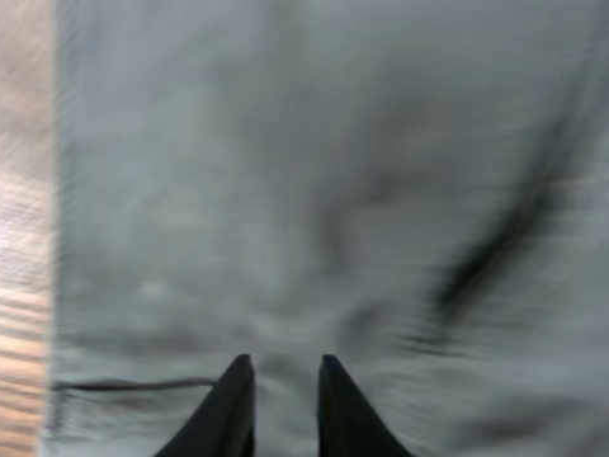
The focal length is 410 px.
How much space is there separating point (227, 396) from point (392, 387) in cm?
10.0

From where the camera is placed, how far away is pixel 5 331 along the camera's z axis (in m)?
0.115

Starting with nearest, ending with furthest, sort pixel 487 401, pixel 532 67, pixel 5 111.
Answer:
pixel 5 111 → pixel 532 67 → pixel 487 401

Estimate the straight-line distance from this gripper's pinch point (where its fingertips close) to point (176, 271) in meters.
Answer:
0.045

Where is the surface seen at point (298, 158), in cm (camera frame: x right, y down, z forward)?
(-0.2, -1.9, 11.1)

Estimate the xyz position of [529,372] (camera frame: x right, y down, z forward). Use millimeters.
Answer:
(89, 57, 165)

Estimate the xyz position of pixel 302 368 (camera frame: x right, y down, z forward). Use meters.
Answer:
(-0.001, 0.048, 0.142)

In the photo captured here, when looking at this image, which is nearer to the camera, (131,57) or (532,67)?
(131,57)

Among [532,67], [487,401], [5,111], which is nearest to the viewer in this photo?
[5,111]

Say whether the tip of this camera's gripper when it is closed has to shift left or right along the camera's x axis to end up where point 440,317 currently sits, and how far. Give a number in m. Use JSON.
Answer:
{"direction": "right", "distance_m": 0.052}

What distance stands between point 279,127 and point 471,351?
11.1cm

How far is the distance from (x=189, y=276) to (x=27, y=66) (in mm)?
65

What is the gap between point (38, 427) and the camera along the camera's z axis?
13.1cm

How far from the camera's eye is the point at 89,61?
0.092 metres

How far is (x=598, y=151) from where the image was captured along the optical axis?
130mm

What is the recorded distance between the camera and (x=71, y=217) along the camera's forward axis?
105 millimetres

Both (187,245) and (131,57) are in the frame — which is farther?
(187,245)

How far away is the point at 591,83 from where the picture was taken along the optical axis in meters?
0.120

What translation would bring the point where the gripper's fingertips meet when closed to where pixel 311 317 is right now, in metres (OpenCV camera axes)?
(0.007, -0.005, 0.039)

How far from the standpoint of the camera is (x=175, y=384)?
0.134 metres

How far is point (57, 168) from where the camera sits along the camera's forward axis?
0.326 feet

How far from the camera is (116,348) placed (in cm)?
12.4

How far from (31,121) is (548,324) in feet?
0.586

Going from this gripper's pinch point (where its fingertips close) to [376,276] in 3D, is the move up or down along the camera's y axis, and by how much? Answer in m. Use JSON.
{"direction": "up", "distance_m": 0.019}

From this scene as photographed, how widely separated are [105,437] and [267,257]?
87 millimetres

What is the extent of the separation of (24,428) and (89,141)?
0.100 metres
